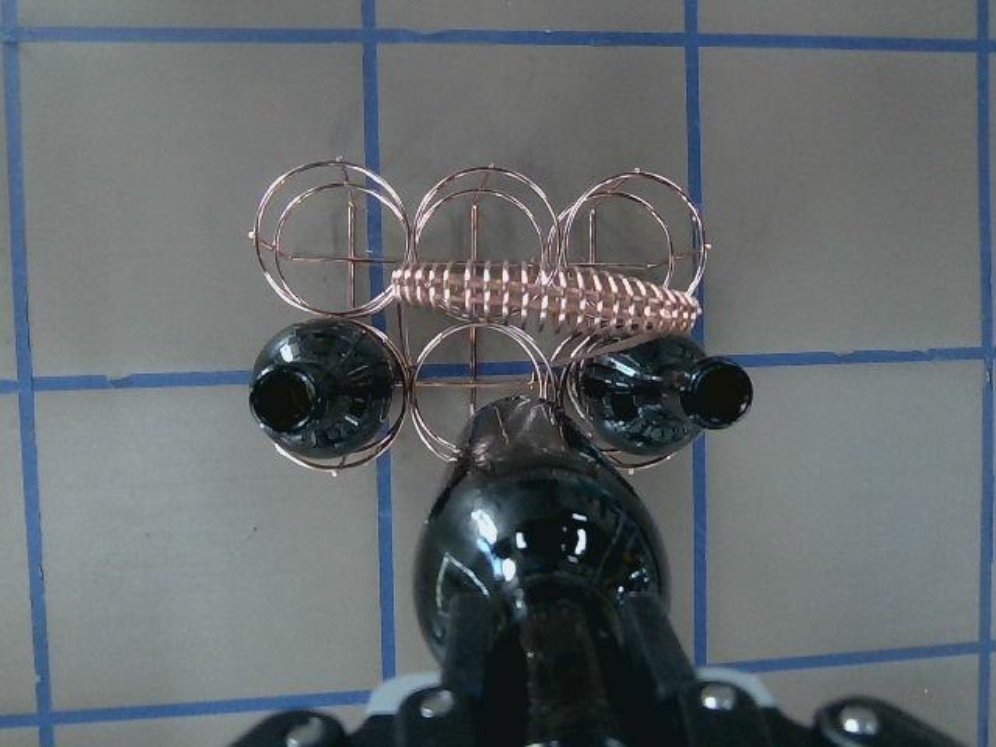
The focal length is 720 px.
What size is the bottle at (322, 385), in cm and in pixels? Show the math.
Actual size ~ 7.2 cm
Edges: (299, 455), (345, 319)
Apparent size = sqrt((345 - 299)**2 + (455 - 319)**2) = 144 px
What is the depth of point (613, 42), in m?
0.529
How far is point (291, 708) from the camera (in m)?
0.530
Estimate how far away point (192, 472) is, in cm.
51.4
